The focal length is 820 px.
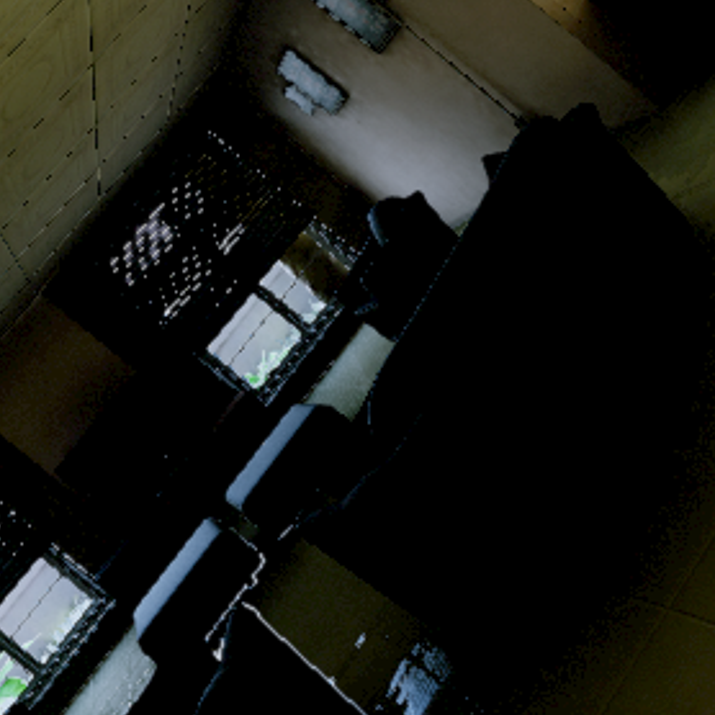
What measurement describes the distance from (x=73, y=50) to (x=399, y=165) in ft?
14.2

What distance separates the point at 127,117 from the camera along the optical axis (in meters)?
6.03

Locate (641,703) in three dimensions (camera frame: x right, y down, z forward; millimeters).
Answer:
(653, 825, 2194)

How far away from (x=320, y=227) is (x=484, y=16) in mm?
3630

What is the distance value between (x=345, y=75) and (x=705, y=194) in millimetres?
3930

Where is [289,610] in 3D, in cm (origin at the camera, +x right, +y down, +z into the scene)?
(-42, 138, 462)

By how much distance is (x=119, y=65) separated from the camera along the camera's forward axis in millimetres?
4932

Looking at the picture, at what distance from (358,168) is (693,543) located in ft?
21.6

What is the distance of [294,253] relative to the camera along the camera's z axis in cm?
1196

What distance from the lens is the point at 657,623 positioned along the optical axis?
2.34 metres

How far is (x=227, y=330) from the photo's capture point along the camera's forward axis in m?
14.8

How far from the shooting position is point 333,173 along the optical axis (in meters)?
8.93

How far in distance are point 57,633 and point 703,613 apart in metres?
12.6

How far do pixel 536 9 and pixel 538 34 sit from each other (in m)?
0.21

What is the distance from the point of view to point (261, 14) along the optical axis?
7.05 meters

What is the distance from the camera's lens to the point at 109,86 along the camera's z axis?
16.5ft

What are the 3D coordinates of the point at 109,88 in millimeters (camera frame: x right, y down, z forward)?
(-1639, -1767, 5084)

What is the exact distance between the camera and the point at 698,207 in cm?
397
